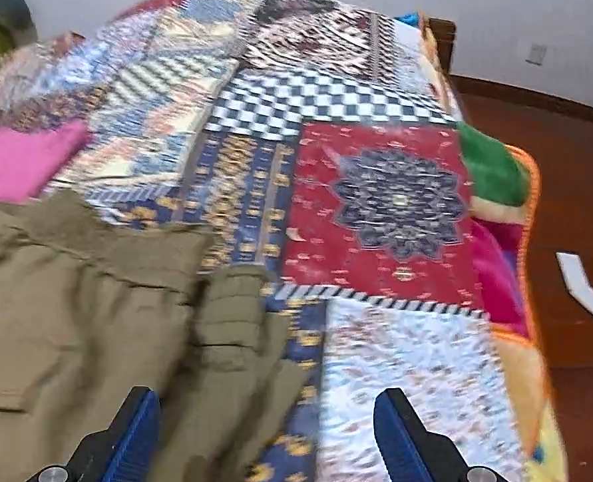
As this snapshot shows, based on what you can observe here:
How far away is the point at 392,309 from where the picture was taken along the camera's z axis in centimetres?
27.2

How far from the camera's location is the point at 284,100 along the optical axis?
0.427m

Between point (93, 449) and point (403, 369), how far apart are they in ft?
0.642

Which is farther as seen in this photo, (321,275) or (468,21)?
(468,21)

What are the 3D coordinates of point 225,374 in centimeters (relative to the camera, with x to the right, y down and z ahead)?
(-3.7, 6.9, 20.4)

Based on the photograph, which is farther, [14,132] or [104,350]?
[14,132]

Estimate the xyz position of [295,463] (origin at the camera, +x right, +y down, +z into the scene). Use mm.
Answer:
(1, 114, 189)

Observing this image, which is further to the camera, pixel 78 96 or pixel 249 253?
pixel 78 96

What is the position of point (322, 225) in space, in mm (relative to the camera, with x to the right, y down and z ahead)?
(20, -12, 321)

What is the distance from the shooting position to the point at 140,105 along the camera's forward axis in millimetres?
420

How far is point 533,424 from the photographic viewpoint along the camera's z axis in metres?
0.246

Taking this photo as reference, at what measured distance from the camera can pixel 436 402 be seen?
213mm

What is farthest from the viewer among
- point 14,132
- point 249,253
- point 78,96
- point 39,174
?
point 78,96

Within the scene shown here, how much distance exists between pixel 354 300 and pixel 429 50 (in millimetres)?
512

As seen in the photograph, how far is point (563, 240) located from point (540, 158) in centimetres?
40.8

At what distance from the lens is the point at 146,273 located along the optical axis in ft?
0.744

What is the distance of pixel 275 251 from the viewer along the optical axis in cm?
29.9

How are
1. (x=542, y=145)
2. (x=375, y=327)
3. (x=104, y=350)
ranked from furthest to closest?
(x=542, y=145)
(x=375, y=327)
(x=104, y=350)

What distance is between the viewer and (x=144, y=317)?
0.679 feet

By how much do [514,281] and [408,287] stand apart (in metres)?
0.136

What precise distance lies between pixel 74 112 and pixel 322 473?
58.9 centimetres

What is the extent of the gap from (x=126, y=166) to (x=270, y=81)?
0.618ft

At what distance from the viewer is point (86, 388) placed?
170 millimetres
